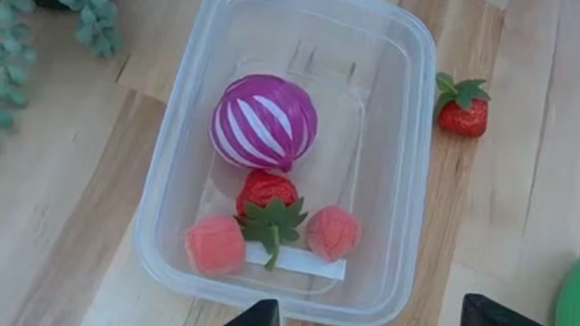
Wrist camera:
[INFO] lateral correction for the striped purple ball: 38 millimetres left
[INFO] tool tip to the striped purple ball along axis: 130 millimetres
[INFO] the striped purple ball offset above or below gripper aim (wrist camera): 28 millimetres up
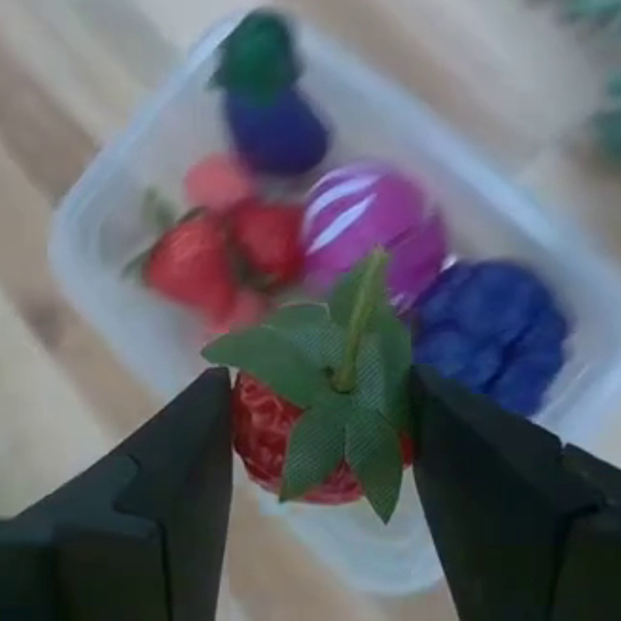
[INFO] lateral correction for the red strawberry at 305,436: 4 millimetres left
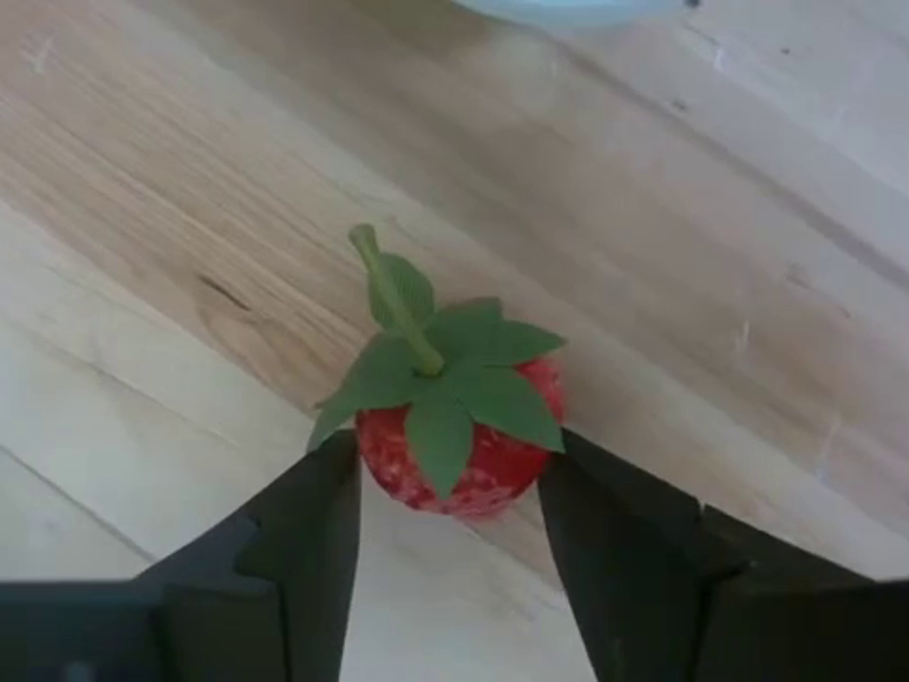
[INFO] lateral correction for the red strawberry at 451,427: 2 millimetres left
